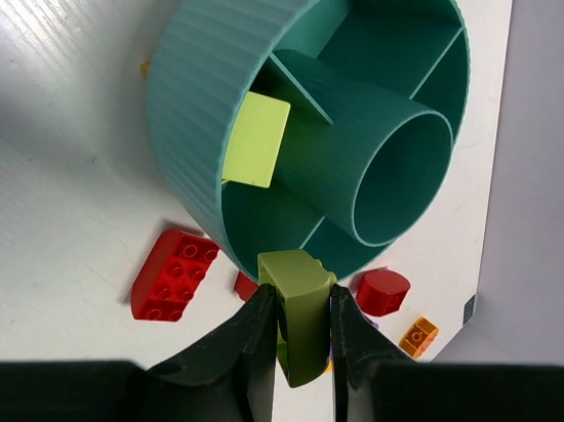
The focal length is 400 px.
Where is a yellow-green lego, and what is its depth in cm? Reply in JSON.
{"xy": [297, 317], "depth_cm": 13.1}
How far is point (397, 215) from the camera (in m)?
0.195
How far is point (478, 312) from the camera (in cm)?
85.9
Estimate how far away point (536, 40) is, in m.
0.363
